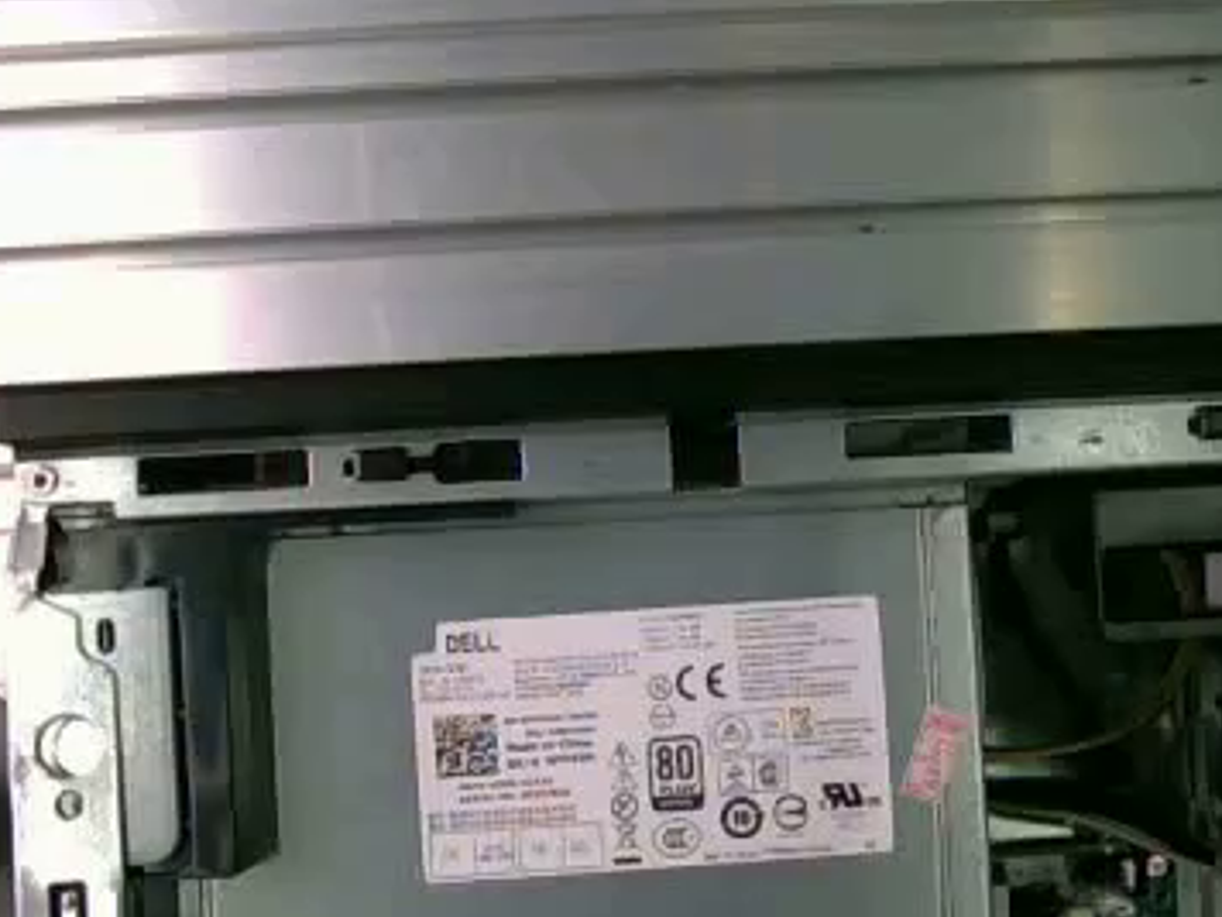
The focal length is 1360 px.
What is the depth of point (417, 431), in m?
0.215
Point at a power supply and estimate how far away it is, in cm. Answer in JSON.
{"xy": [595, 733], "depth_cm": 22.3}
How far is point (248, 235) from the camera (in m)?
0.381
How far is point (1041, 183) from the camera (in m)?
0.388
